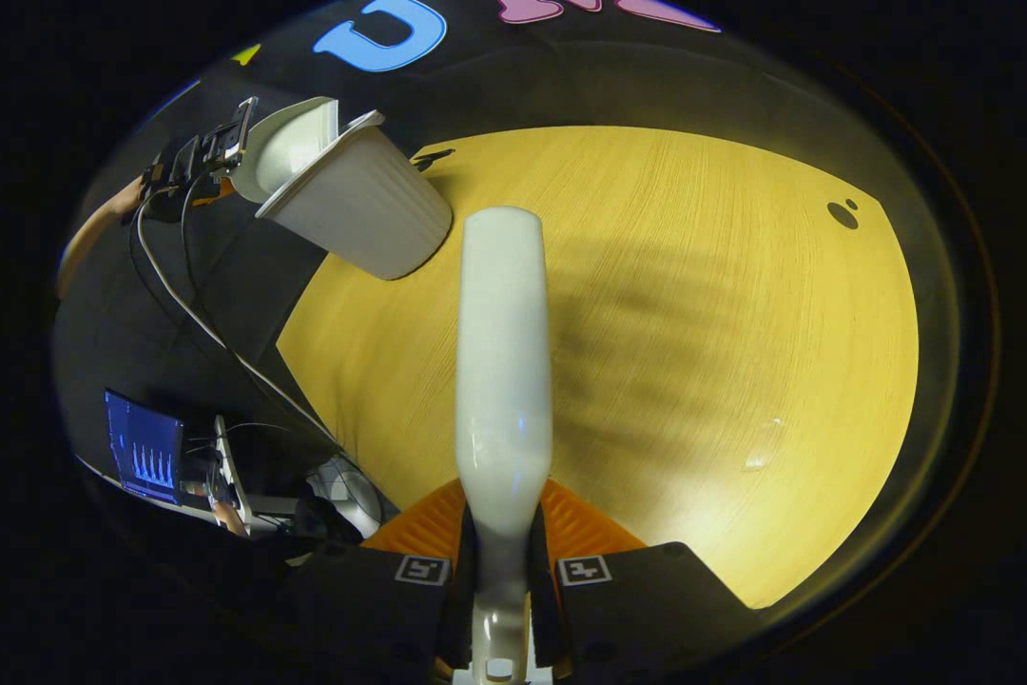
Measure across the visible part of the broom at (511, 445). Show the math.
Actual span ≈ 3.1 cm
Edge pixels: (454, 445), (550, 445)
Apparent span = 550 - 454 = 96 px
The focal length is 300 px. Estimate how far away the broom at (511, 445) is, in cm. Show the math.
Depth = focal length × actual span / apparent span = 300 × 3.1 / 96 = 9.7 cm
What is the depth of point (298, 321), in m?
0.61
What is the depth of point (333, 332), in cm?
49.2
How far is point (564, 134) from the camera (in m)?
0.38
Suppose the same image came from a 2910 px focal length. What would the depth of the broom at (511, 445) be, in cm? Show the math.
Depth = focal length × actual span / apparent span = 2910 × 3.1 / 96 = 94.0 cm
